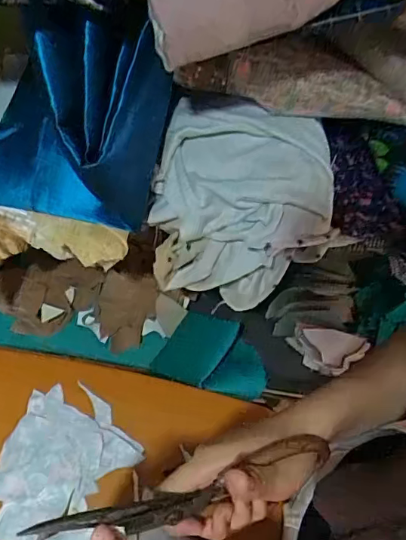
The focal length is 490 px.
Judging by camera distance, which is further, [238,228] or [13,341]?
[13,341]

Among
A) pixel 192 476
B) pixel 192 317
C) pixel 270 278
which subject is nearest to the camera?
pixel 192 476

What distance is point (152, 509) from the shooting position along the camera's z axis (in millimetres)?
268

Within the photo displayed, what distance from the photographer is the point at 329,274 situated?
2.444ft

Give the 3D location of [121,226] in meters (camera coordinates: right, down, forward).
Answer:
(-0.087, -0.045, 0.516)

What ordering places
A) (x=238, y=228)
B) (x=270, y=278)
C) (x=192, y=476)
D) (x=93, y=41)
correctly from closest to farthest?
(x=192, y=476) → (x=93, y=41) → (x=238, y=228) → (x=270, y=278)

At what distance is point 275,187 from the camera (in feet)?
1.551

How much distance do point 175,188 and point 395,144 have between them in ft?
0.750

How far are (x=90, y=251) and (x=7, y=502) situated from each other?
292 mm

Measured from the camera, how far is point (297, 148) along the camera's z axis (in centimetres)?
48.8

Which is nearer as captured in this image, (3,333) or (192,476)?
(192,476)

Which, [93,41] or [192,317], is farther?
[192,317]

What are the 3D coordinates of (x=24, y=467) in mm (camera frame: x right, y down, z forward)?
(-203, 226, 524)

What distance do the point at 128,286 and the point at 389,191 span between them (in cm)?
39.9

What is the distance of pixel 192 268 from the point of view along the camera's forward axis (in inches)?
21.14

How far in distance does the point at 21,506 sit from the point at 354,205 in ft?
1.582

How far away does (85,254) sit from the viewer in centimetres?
50.8

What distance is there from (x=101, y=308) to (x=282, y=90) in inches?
16.77

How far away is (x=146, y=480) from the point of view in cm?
53.0

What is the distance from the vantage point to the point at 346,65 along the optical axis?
481 millimetres

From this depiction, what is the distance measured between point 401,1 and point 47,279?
0.568 meters

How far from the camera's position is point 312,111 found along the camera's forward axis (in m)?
0.506

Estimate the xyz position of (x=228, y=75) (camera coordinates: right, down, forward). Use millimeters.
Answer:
(23, -182, 478)
